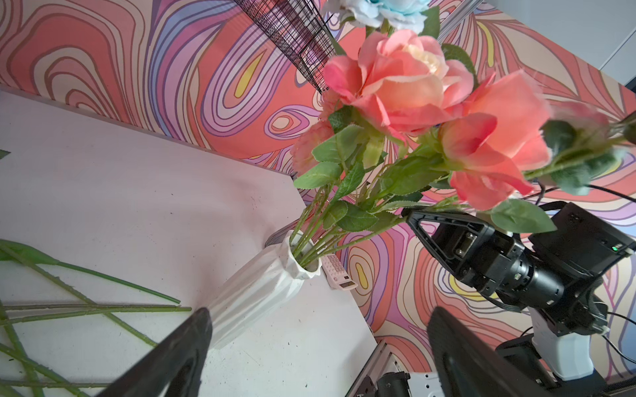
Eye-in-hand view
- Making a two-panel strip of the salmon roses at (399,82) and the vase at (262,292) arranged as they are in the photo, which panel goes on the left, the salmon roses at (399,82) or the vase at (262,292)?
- the vase
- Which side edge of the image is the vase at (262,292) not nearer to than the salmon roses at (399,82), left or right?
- right
